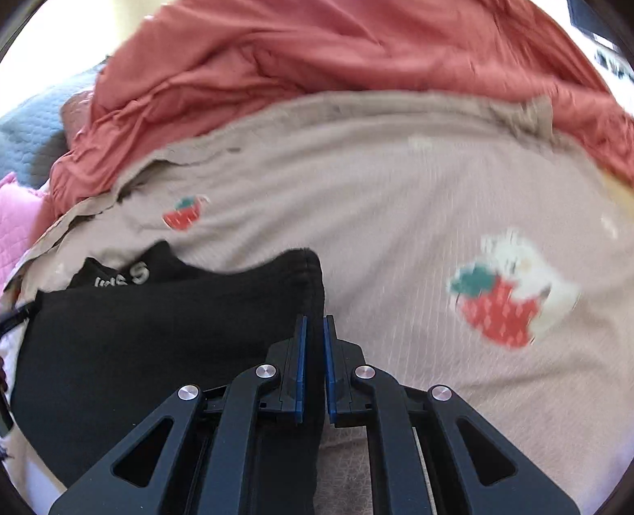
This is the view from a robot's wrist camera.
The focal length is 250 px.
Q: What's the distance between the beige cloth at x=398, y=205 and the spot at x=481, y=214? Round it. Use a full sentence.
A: The beige cloth at x=398, y=205 and the spot at x=481, y=214 are 3 inches apart.
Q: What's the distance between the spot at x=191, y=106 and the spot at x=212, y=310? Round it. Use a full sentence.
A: The spot at x=191, y=106 and the spot at x=212, y=310 are 15 inches apart.
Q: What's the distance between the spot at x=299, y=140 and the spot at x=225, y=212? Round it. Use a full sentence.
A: The spot at x=299, y=140 and the spot at x=225, y=212 are 5 inches apart.
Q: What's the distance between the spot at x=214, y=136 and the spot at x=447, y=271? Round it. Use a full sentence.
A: The spot at x=214, y=136 and the spot at x=447, y=271 are 14 inches apart.
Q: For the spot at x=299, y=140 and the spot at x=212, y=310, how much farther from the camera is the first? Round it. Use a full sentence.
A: Behind the spot at x=212, y=310, at a greater camera distance, sits the spot at x=299, y=140, by 5 inches.
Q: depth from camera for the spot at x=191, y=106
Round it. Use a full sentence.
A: From the viewpoint of this photo, the spot at x=191, y=106 is 13 inches away.
